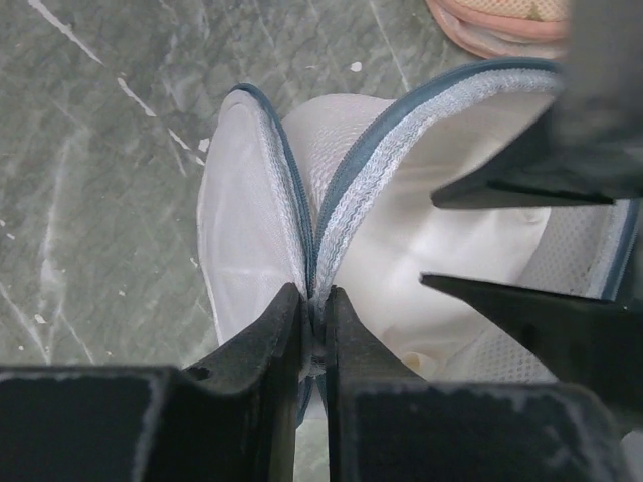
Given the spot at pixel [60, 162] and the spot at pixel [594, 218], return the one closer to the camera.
Pretty sure it's the spot at pixel [594, 218].
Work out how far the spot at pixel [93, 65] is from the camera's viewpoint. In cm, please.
Roughly 26 centimeters from the viewpoint.
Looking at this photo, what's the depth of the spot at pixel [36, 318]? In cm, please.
Estimated at 26 centimeters.
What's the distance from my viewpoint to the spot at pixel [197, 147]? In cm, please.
27 centimeters from the camera.
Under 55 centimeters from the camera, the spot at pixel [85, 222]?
yes
